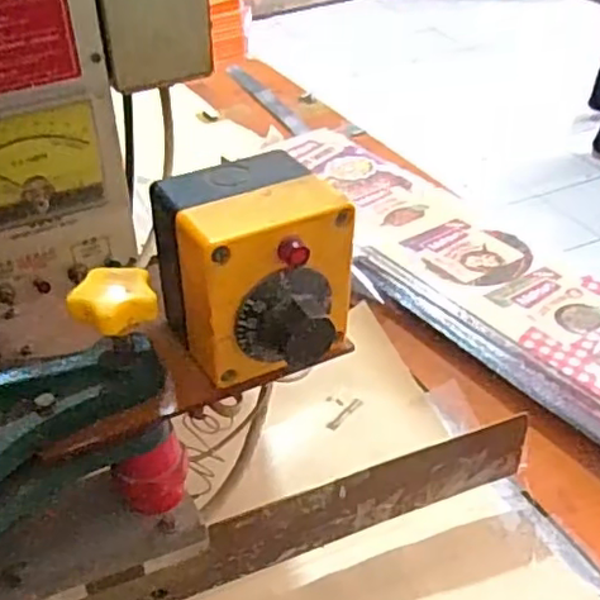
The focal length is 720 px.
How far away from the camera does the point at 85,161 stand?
1.731 feet

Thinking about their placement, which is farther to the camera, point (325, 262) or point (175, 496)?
point (175, 496)

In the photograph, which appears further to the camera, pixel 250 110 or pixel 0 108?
pixel 250 110

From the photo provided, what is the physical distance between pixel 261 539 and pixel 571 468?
0.850ft

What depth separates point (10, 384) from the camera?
11.74 inches

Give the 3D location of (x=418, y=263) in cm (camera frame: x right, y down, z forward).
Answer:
(10.9, -3.0, 71.0)

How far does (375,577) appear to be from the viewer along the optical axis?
45.6cm

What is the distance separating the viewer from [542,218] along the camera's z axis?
2.79 meters

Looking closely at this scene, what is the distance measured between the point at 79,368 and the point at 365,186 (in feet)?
1.83

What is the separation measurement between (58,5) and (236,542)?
351mm

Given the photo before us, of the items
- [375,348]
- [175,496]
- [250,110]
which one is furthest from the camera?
[250,110]

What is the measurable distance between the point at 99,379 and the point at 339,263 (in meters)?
0.12

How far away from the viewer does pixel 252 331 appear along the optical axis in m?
0.32

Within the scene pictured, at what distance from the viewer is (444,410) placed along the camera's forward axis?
1.878 feet

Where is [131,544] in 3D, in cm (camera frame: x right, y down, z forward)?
(-8.7, 12.6, 35.1)

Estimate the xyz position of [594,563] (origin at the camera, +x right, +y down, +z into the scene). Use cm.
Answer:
(19.6, 17.7, 48.1)

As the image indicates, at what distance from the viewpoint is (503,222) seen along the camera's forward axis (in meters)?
2.73

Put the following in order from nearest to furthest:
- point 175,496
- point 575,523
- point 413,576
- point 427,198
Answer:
point 175,496 → point 413,576 → point 575,523 → point 427,198

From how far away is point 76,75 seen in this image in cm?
50.1

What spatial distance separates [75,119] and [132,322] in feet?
0.86

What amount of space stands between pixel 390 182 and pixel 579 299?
0.857 ft

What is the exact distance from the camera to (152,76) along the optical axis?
1.729 feet

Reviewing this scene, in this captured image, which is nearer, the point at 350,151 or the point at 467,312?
the point at 467,312
